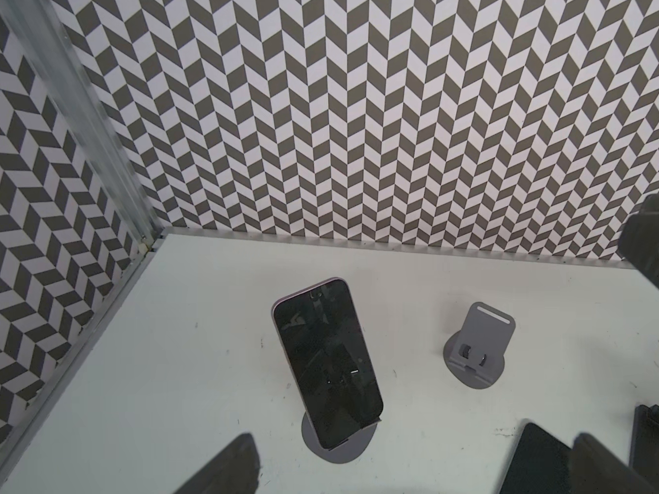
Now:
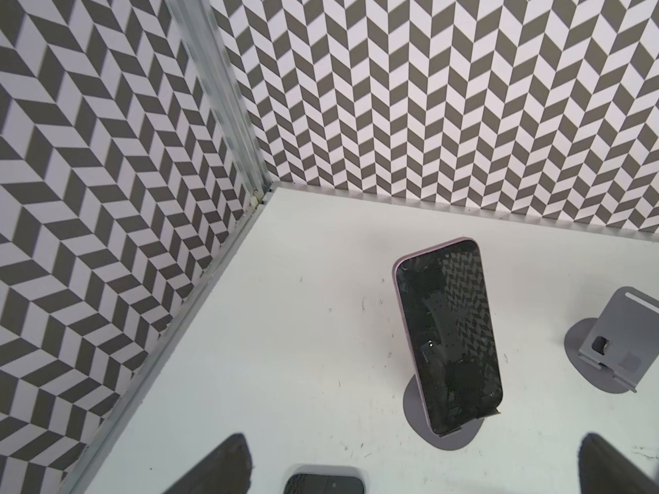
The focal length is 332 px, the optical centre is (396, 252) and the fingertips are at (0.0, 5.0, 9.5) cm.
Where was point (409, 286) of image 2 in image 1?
[288, 323]
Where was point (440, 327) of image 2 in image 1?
[320, 356]
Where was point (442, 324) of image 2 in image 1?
[321, 354]
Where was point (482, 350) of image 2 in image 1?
[360, 372]
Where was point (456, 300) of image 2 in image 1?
[332, 333]
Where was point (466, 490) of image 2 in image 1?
out of view
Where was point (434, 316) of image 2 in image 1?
[314, 347]
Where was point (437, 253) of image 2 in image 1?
[309, 294]
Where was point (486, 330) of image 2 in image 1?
[362, 355]
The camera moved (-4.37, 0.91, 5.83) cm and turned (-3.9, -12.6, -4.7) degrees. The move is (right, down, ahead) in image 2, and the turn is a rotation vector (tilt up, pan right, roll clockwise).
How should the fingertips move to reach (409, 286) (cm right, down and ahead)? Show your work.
In image 1: (288, 323)
Lens distortion: small
With the camera's turn undone = (288, 323) rotated by (3.9, 12.6, 4.7) degrees = (361, 291)
Disparity in x = 361 − 409 = -48 px
Pixels from centre = 361 − 396 = -35 px
Depth = (focal length × move right − pixels from centre × move ahead) / disparity = (332 × (-4.37) − (-35) × 5.83) / (-48) = (-1450.84 − (-204.05)) / (-48) = -1246.79 / (-48) = 26.0 cm
Right of the camera ≈ 1.0 cm
Down from the camera ≈ 2.5 cm
From the fingertips = (right, down, depth) − fingertips = (1.0, 2.5, 26.0) − (0.0, 5.0, 9.5) = (1.0, -2.5, 16.5) cm
Would closing now pinch that exact spot? no
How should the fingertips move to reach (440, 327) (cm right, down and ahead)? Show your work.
In image 1: (320, 356)
Lens distortion: small
With the camera's turn undone = (320, 356) rotated by (3.9, 12.6, 4.7) degrees = (388, 326)
Disparity in x = 388 − 440 = -52 px
Pixels from centre = 388 − 396 = -8 px
Depth = (focal length × move right − pixels from centre × move ahead) / disparity = (332 × (-4.37) − (-8) × 5.83) / (-52) = (-1450.84 − (-46.64)) / (-52) = -1404.2 / (-52) = 27.0 cm
Right of the camera ≈ 3.5 cm
Down from the camera ≈ 5.7 cm
From the fingertips = (right, down, depth) − fingertips = (3.5, 5.7, 27.0) − (0.0, 5.0, 9.5) = (3.5, 0.7, 17.5) cm
Would closing now pinch that exact spot? no
